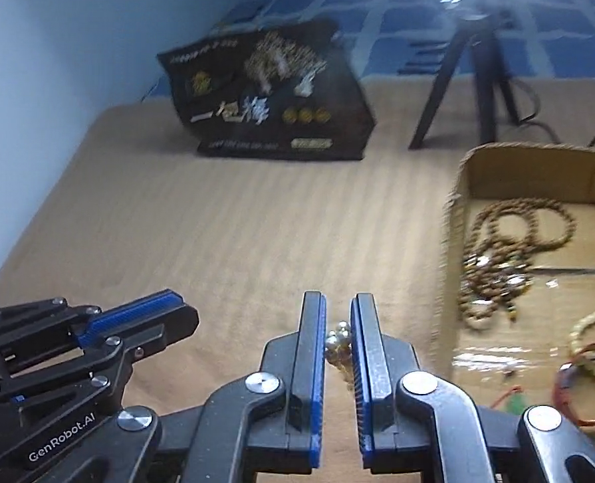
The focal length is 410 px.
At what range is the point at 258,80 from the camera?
1.406 ft

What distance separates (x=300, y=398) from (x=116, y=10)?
842mm

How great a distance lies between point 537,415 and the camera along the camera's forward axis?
0.07 metres

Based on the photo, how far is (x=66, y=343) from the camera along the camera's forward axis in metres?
0.18

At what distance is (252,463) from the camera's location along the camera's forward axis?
0.07 meters

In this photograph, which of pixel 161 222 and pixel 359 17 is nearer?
pixel 161 222

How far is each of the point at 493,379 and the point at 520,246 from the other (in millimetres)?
113

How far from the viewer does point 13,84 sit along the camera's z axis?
0.51 metres

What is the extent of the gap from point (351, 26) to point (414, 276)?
55.4cm

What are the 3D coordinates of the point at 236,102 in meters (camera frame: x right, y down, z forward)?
(-0.075, -0.165, 0.466)

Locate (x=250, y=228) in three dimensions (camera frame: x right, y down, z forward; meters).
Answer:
(-0.050, -0.014, 0.430)

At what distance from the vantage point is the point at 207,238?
0.44 metres

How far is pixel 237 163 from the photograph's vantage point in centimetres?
50.4

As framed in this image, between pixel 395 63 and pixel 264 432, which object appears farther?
pixel 395 63

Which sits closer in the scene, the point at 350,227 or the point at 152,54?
the point at 350,227

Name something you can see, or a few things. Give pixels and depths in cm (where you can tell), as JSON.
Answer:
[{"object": "small green pendant", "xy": [514, 406]}, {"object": "long brown wooden bead string", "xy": [506, 246]}, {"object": "reddish watch strap", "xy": [593, 392], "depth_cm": 22.0}]

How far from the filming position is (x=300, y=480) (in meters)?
0.26

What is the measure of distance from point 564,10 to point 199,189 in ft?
2.37
